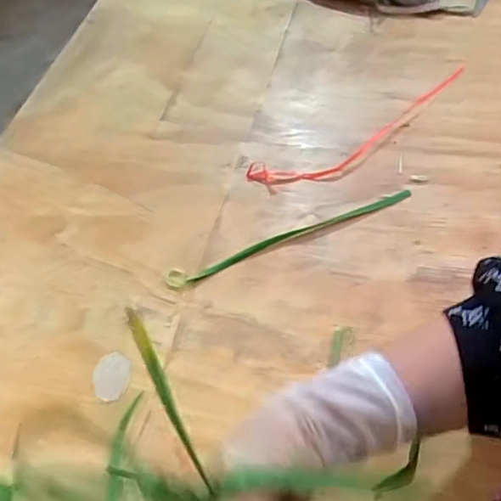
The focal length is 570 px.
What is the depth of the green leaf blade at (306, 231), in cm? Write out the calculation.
Opposite edges: (186, 279), (410, 192)
Real span ≈ 23.9 cm
Apparent span = sqrt((410 - 186)^2 + (279 - 192)^2) = 240 px
Depth = focal length * real span / apparent span = 570 * 23.9 / 240 = 56.8 cm
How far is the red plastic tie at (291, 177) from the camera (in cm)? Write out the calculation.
Opposite edges: (245, 173), (461, 73)
Real span ≈ 27.0 cm
Apparent span = sqrt((461 - 245)^2 + (173 - 73)^2) = 238 px
Depth = focal length * real span / apparent span = 570 * 27.0 / 238 = 64.7 cm
